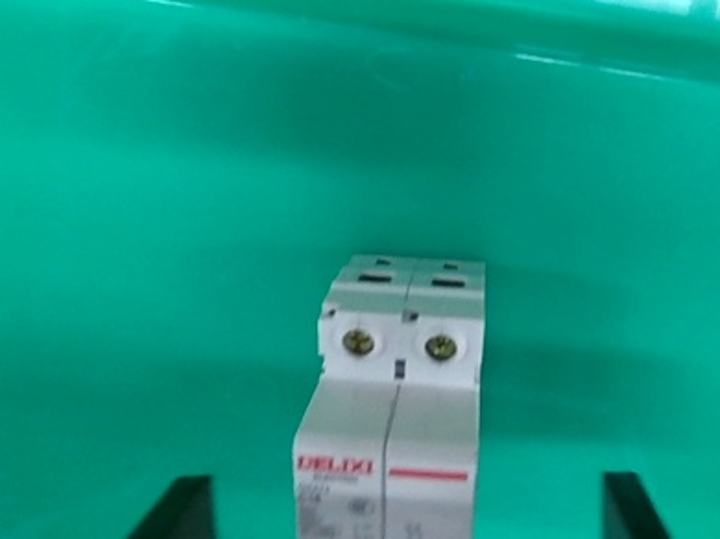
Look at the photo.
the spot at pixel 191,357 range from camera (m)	0.217
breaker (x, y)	392,451
